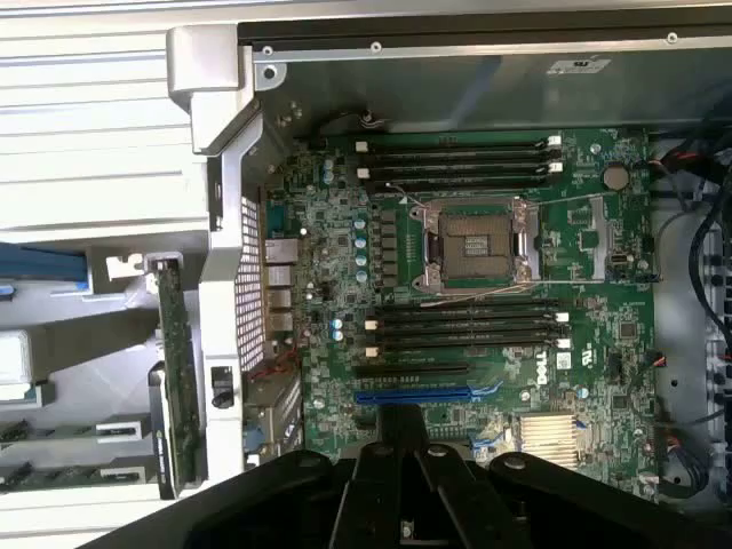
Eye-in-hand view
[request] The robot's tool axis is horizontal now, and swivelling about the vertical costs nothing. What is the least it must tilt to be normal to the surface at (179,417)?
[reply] About 1 deg.
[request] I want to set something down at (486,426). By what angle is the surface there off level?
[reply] About 0 deg.
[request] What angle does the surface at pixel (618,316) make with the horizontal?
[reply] About 3 deg.
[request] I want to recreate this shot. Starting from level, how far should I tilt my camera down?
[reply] About 87 deg.
